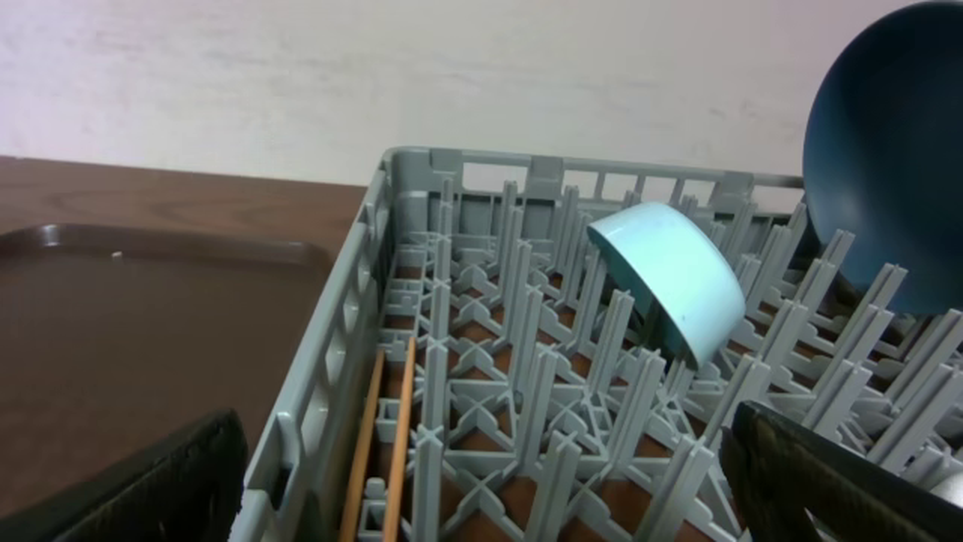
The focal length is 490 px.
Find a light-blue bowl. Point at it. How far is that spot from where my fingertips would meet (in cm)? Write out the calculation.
Where the fingertips would meet: at (475, 448), depth ≈ 9.5 cm
Light-blue bowl: at (671, 279), depth ≈ 27.2 cm
Forward = object depth - fingertip depth = 27.2 - 9.5 = 17.7 cm
Right of the fingertips ≈ 10.9 cm
Down from the fingertips ≈ -2.9 cm
Distance = sqrt(forward^2 + right^2 + down^2) = sqrt(17.7^2 + 10.9^2 + (-2.9)^2) = 21.0 cm
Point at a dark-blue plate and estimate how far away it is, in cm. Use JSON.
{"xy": [888, 136], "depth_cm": 38.3}
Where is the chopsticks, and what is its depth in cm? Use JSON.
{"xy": [400, 432], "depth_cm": 27.3}
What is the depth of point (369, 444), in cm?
26.5
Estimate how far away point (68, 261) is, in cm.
40.0
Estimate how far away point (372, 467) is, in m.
0.26
